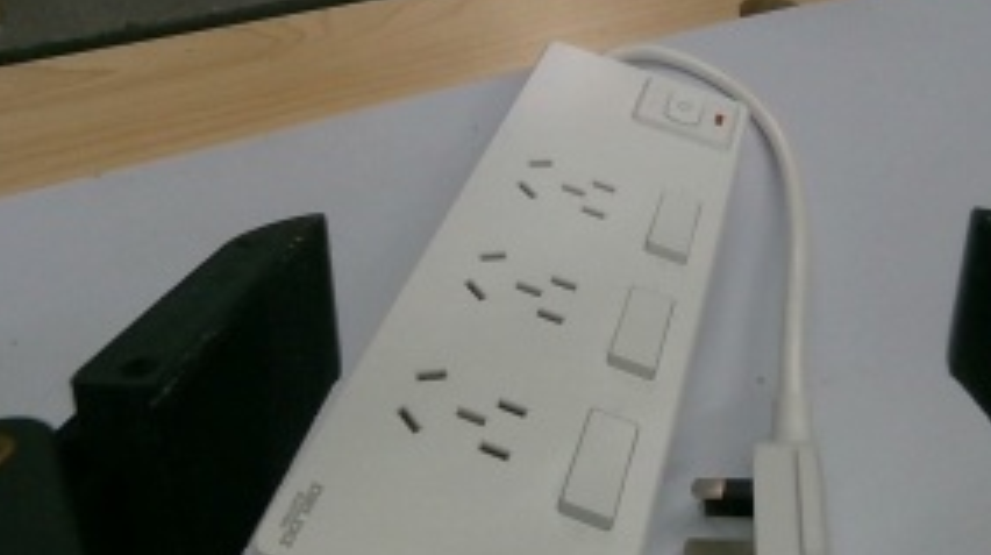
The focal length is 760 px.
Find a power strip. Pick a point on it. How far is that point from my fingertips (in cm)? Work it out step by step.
Where the fingertips would meet: pixel (627, 256), depth ~ 11.4 cm
Power strip: pixel (462, 511), depth ~ 18.1 cm
Ahead = object depth - fingertip depth = 18.1 - 11.4 = 6.7 cm
Right of the fingertips ~ -3.4 cm
Down from the fingertips ~ 6.6 cm
Distance = sqrt(ahead**2 + right**2 + down**2) = sqrt(6.7**2 + (-3.4)**2 + 6.6**2) = 10.0 cm
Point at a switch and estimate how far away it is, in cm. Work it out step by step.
Location: (605, 445)
Edges: (582, 522), (617, 416)
Span in the image = sqrt((617 - 582)**2 + (522 - 416)**2) = 112 px
Physical span ~ 2.9 cm
Depth = focal length * physical span / span in the image = 760 * 2.9 / 112 = 19.7 cm
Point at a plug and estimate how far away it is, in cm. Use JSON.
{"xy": [776, 497], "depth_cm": 18.7}
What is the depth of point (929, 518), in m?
0.225
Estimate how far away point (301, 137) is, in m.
0.288
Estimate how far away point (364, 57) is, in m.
0.357
